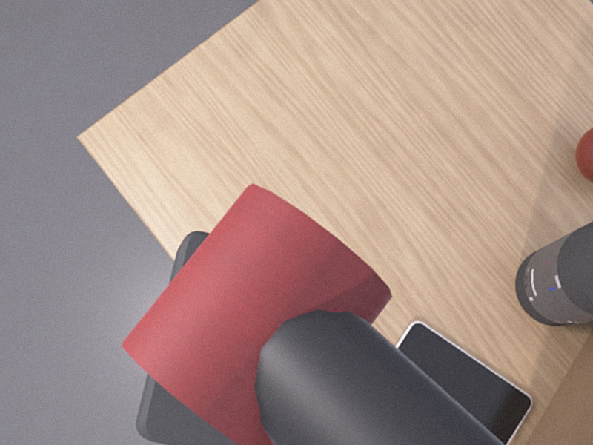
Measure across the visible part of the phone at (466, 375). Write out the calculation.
Physical size ≈ 15.6 cm
Edge pixels: (411, 325), (521, 424)
Size in the image = √((521 - 411)² + (424 - 325)²) = 148 px
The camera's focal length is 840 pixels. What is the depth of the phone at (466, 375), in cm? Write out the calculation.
Depth = focal length · physical size / size in the image = 840 · 15.6 / 148 = 88.5 cm
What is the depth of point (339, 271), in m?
0.312
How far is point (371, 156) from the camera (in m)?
0.957
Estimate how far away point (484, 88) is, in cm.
97.0
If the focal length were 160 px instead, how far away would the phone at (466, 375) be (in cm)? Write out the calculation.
Depth = focal length · physical size / size in the image = 160 · 15.6 / 148 = 16.9 cm
